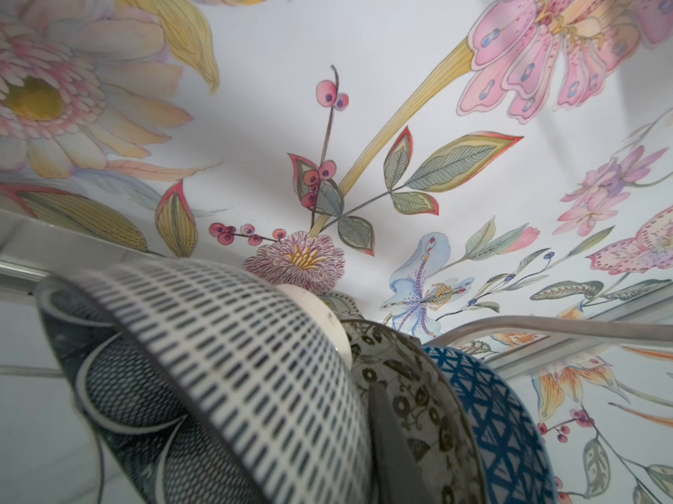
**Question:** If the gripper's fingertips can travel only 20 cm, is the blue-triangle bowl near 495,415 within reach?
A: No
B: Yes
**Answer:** B

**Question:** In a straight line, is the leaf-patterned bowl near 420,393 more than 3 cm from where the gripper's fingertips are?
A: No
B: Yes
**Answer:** B

